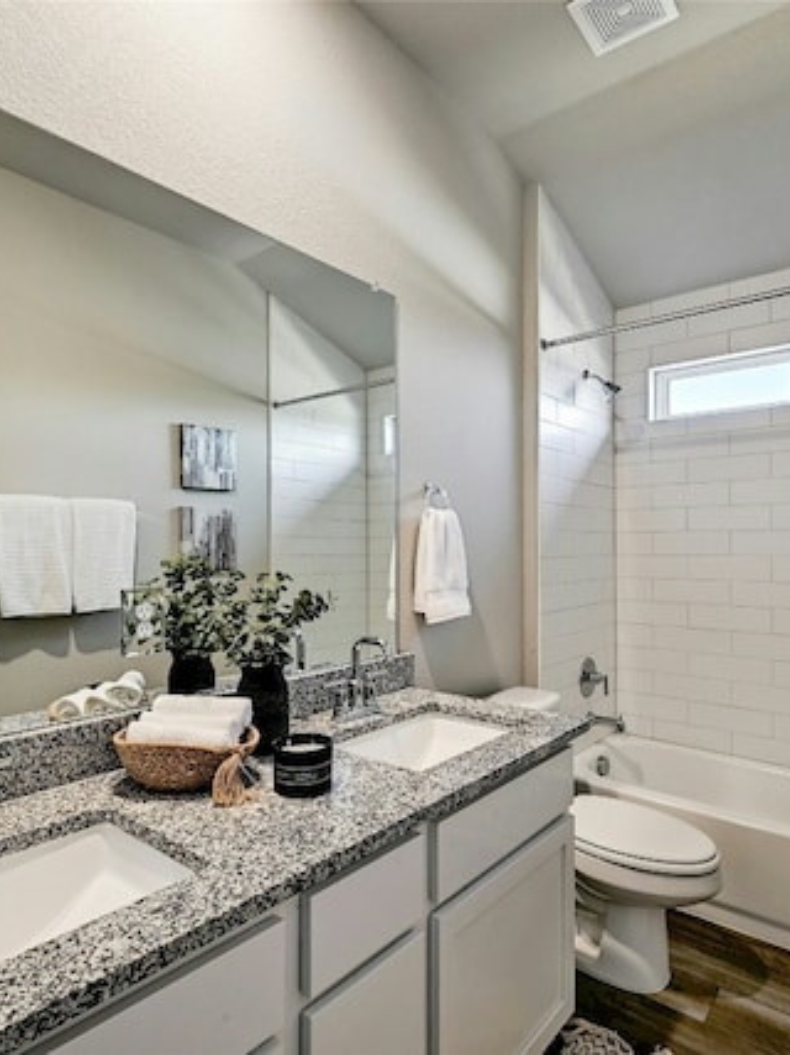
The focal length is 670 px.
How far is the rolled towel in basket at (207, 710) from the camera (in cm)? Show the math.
Endpoints: (154, 699), (252, 719)
True size ≈ 18.5 cm
Size in pixels = sqrt((252 - 154)^2 + (719 - 699)^2) = 100 px
Depth = focal length * true size / size in pixels = 670 * 18.5 / 100 = 124.0 cm
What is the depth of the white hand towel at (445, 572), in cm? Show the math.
Endpoints: (433, 506), (443, 623)
True size ≈ 38.0 cm
Size in pixels = sqrt((443 - 433)^2 + (623 - 506)^2) = 117 px
Depth = focal length * true size / size in pixels = 670 * 38.0 / 117 = 217.6 cm
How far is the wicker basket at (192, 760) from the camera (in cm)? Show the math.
Endpoints: (114, 749), (255, 748)
True size ≈ 24.3 cm
Size in pixels = sqrt((255 - 114)^2 + (749 - 748)^2) = 141 px
Depth = focal length * true size / size in pixels = 670 * 24.3 / 141 = 115.5 cm
